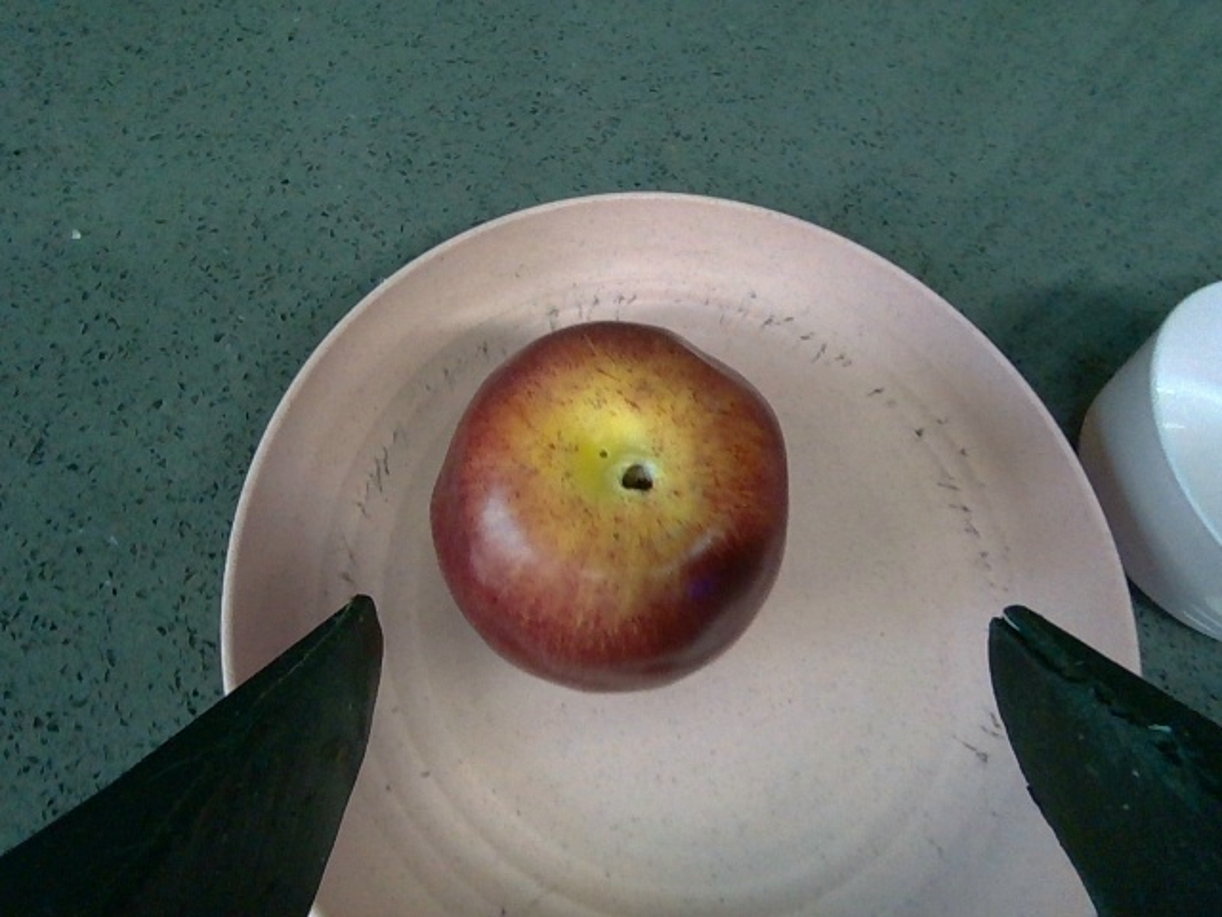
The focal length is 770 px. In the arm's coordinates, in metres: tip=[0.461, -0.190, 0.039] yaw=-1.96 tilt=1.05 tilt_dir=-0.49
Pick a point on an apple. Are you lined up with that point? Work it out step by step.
Apple: at (613, 501)
Where the gripper would land if lowered straight down: (563, 749)
Offset right in the picture ≈ -0.004 m
Offset up in the picture ≈ 0.030 m
Picture right, in the arm's axes = (cos(yaw), sin(yaw)) = (cos(-1.96), sin(-1.96)) = (-0.379, -0.925)
Picture up, in the arm's axes = (-sin(yaw), cos(yaw)) = (0.925, -0.379)
Move = offset right × picture right + offset up × picture up = -0.004 × (-0.379, -0.925) + 0.030 × (0.925, -0.379) = (0.029, -0.008) m
Target = tip + move = (0.461, -0.190) + (0.029, -0.008) = (0.490, -0.198) m
Distance to move = √(0.029² + (-0.008)²) = 0.030 m
Lined up (within 0.02 m)? 0.030 ≥ 0.02, so no
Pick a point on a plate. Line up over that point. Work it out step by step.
Plate: at (900, 575)
Where the gripper would land if lowered straight down: (563, 749)
Offset right in the picture ≈ 0.092 m
Offset up in the picture ≈ 0.049 m
Picture right, in the arm's axes = (cos(yaw), sin(yaw)) = (cos(-1.96), sin(-1.96)) = (-0.379, -0.925)
Picture up, in the arm's axes = (-sin(yaw), cos(yaw)) = (0.925, -0.379)
Move = offset right × picture right + offset up × picture up = 0.092 × (-0.379, -0.925) + 0.049 × (0.925, -0.379) = (0.010, -0.104) m
Target = tip + move = (0.461, -0.190) + (0.010, -0.104) = (0.471, -0.294) m
Distance to move = √(0.010² + (-0.104)²) = 0.104 m
Lined up to begin with (within 0.02 m)? 0.104 ≥ 0.02, so no
